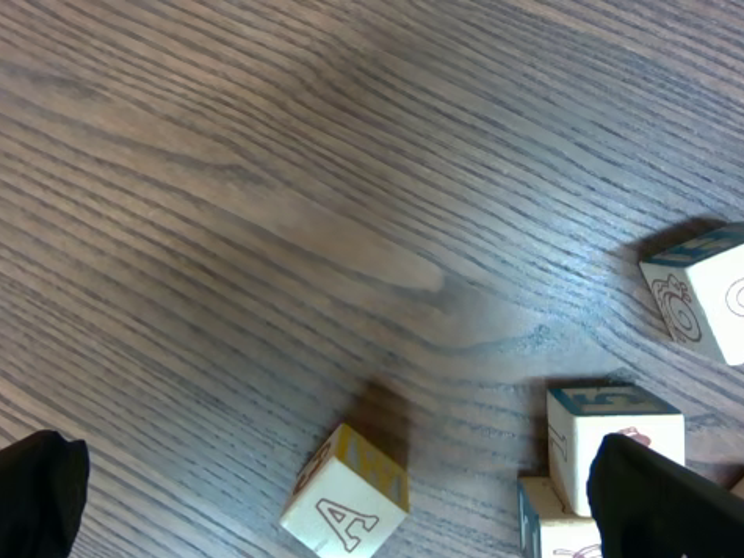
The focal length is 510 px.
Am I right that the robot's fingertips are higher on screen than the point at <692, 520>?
yes

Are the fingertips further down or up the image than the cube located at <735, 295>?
down

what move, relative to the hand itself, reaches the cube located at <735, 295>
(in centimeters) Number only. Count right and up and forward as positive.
(11.4, 0.9, 5.1)

